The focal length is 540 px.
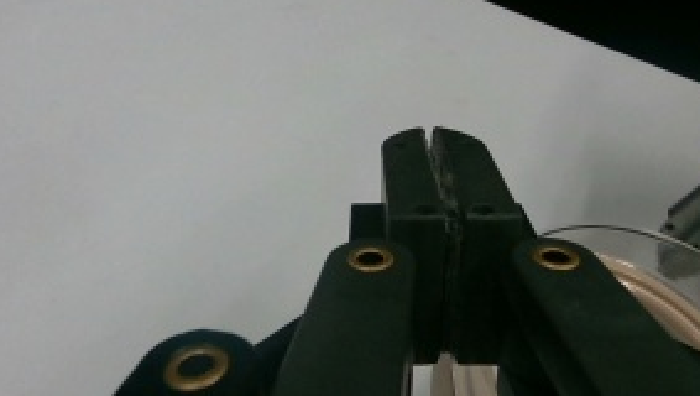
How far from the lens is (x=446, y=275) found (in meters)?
0.087

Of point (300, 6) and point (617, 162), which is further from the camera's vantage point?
point (300, 6)

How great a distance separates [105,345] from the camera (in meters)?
0.206

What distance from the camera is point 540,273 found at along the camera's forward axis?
0.237 feet

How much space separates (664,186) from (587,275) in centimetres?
30.3

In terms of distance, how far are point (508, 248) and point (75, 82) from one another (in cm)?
29.0

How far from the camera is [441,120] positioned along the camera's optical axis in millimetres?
333

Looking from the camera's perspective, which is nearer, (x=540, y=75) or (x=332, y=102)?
(x=332, y=102)

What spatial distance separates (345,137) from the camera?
12.13 inches

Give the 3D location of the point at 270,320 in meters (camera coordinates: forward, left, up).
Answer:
(0.223, 0.032, -0.050)

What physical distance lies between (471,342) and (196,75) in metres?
0.281

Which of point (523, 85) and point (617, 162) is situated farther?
point (523, 85)

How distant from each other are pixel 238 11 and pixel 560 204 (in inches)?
10.07

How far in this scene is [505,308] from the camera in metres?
0.082

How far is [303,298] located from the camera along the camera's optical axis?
0.763 ft

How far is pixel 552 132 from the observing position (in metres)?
0.344

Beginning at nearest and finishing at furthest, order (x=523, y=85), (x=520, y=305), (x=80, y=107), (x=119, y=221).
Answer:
(x=520, y=305) → (x=119, y=221) → (x=80, y=107) → (x=523, y=85)

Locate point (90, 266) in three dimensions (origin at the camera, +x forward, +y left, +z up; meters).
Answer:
(0.227, 0.105, -0.027)

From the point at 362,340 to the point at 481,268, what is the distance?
0.095 ft

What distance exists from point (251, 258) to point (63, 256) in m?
0.075

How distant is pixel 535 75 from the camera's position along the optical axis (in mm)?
388

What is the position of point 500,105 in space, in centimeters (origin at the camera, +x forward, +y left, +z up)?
(35.5, -10.2, 6.3)

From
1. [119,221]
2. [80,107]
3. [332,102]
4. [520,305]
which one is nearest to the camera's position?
[520,305]
